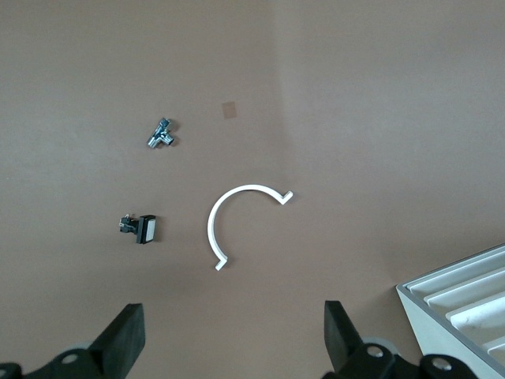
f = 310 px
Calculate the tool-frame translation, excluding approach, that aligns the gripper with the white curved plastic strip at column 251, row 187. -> Translate 0.003 m right and 0.037 m up.
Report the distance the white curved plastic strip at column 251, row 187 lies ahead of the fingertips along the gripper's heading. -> 0.407 m.
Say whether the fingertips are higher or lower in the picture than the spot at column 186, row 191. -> The fingertips are lower in the picture.
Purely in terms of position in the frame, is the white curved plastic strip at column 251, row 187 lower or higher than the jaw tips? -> In the frame, the white curved plastic strip at column 251, row 187 appears higher than the jaw tips.
